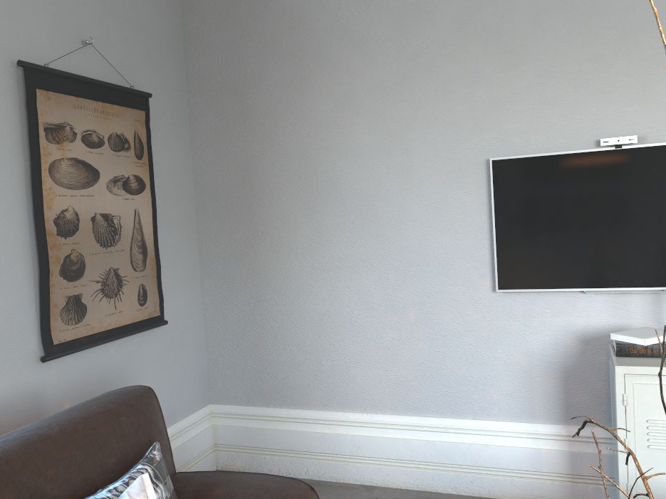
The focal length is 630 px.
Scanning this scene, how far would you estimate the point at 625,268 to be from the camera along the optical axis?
2.70 meters

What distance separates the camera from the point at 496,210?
2.86m

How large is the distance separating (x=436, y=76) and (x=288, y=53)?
2.53ft

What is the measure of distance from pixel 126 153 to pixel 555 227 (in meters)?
1.95

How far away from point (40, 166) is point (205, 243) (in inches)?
46.2

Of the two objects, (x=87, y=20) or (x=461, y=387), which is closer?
(x=87, y=20)

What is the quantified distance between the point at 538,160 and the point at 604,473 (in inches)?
55.0

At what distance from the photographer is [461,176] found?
2944 mm

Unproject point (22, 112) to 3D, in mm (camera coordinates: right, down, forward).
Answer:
(-1177, -521, 2370)

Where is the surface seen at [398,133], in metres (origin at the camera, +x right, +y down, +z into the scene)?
(0.31, -0.56, 3.03)

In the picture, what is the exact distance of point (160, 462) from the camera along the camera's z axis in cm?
185

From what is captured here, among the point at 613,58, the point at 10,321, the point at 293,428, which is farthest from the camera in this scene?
the point at 293,428

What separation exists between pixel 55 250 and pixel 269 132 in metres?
1.28

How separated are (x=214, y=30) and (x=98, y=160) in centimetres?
108

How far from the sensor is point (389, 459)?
10.3 feet

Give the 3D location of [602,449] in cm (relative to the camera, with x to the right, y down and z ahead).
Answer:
(118, 88, 279)

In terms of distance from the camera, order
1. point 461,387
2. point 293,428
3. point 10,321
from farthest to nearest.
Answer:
1. point 293,428
2. point 461,387
3. point 10,321

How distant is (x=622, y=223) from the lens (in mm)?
2688

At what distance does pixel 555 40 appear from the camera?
2.76 m

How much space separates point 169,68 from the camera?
328 cm

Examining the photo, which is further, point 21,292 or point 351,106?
point 351,106

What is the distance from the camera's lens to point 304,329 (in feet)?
10.8
